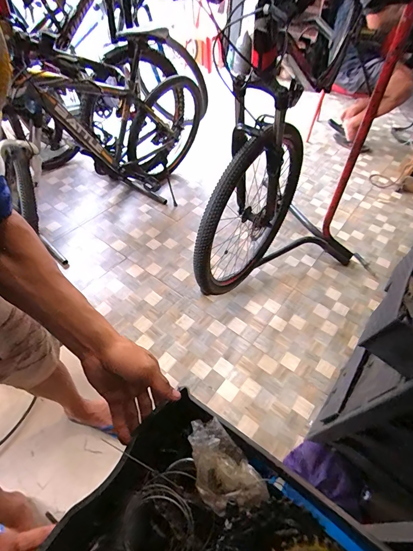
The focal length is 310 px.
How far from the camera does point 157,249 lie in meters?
1.681

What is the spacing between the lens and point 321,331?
1.392 meters

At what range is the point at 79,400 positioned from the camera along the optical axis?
101.1 cm

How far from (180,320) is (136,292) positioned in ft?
0.897

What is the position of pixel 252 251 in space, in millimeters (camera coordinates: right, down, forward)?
(200, -103, 1333)

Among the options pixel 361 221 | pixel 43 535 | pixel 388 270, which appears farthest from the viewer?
pixel 361 221

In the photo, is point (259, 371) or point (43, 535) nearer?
point (43, 535)

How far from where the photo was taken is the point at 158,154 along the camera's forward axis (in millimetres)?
1958

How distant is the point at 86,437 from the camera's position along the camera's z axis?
1.075 m

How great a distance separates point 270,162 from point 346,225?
123.1 cm

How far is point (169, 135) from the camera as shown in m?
1.875

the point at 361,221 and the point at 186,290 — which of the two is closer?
the point at 186,290

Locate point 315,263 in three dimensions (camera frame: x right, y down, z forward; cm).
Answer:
(62.0, -6.9, 173.4)

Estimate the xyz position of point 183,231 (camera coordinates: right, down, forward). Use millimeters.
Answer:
(-133, -251, 1760)

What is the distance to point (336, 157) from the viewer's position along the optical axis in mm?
2477

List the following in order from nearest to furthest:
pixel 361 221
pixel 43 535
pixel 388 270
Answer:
1. pixel 43 535
2. pixel 388 270
3. pixel 361 221

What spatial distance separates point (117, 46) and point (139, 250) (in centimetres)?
103.7

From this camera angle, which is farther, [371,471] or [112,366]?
[371,471]

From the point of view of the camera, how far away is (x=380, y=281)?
158.9 centimetres

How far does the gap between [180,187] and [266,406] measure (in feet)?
4.710

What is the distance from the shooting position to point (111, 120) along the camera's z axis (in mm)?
2193

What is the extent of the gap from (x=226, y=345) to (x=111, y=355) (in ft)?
3.269

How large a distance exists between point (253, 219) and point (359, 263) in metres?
0.881
